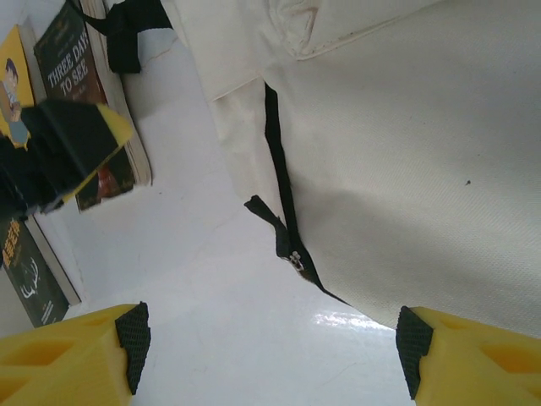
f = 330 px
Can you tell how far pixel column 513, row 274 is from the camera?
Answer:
Estimated at 5.3 in.
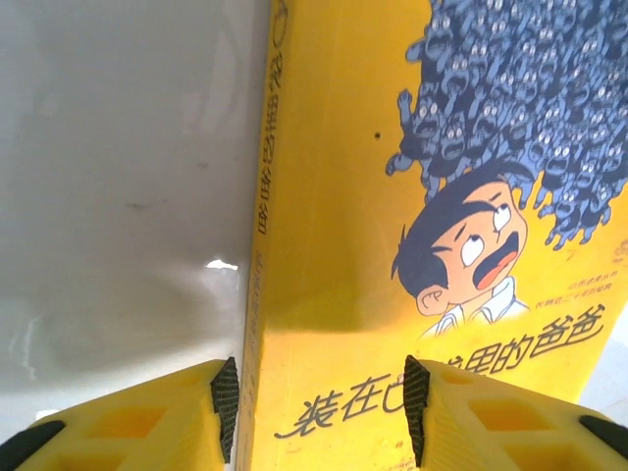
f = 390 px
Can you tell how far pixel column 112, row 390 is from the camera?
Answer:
Estimated at 3.8 in.
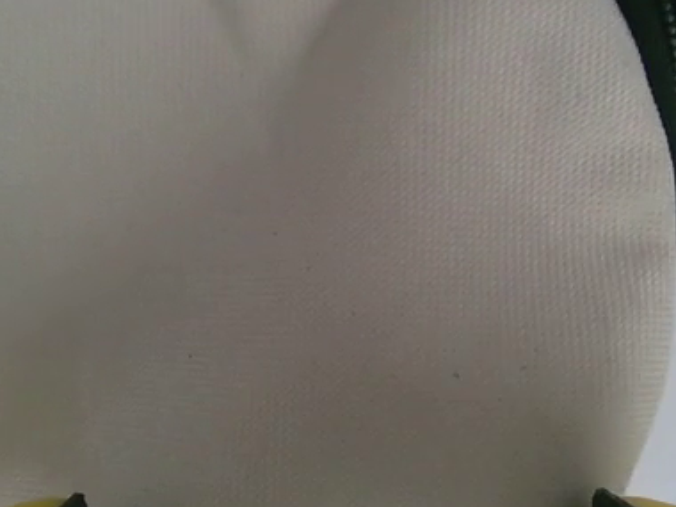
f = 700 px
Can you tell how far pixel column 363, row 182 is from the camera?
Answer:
Estimated at 4.1 in.
